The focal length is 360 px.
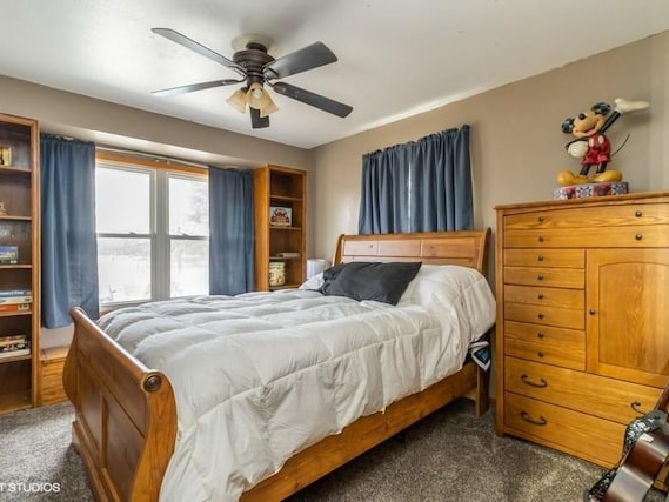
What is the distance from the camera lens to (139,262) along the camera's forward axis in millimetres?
3651

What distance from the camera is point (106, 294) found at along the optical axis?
345cm

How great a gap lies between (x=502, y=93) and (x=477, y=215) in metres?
0.96

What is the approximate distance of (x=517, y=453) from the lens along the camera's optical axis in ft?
6.93

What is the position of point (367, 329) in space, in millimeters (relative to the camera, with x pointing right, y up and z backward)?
(170, -406, -1849)

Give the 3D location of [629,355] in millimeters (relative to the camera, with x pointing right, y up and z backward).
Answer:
(1520, -539, -1845)

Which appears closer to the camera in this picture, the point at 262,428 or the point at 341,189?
the point at 262,428

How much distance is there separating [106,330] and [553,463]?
2.54m

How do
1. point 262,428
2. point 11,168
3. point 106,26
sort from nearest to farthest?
point 262,428 < point 106,26 < point 11,168

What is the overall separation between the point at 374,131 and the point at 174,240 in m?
2.43

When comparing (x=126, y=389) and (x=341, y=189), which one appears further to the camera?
(x=341, y=189)

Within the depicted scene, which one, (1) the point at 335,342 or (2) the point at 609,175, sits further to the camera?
(2) the point at 609,175

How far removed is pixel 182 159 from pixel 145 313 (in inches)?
90.4

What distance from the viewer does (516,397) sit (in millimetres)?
2250

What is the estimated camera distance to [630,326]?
1845 mm

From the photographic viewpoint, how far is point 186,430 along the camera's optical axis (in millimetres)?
1148

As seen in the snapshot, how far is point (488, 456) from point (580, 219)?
1456mm

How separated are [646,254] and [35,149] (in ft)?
13.1

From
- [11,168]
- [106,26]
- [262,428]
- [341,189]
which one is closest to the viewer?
[262,428]

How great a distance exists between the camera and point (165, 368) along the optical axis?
128 centimetres

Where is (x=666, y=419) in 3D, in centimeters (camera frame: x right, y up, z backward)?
(125, -63, -135)

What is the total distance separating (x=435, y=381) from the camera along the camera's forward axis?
83.1 inches

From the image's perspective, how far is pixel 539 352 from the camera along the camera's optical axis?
2.16 meters
